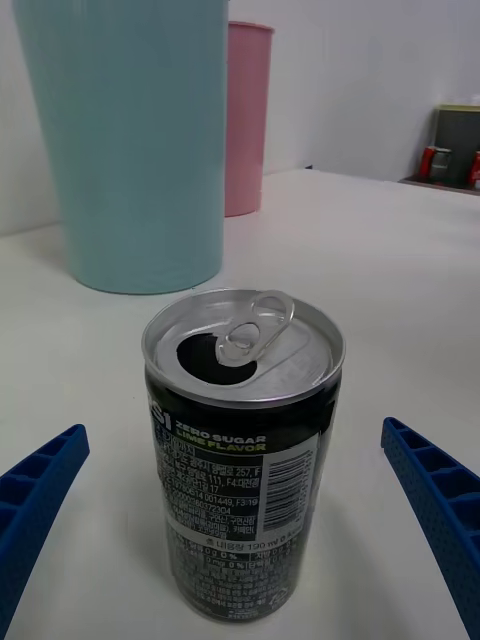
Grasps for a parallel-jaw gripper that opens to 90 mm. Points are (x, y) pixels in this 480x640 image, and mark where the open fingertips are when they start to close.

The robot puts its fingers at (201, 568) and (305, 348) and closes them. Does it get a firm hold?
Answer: Yes

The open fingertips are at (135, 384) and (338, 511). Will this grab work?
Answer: Yes

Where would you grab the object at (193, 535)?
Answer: [[114, 416], [375, 419]]

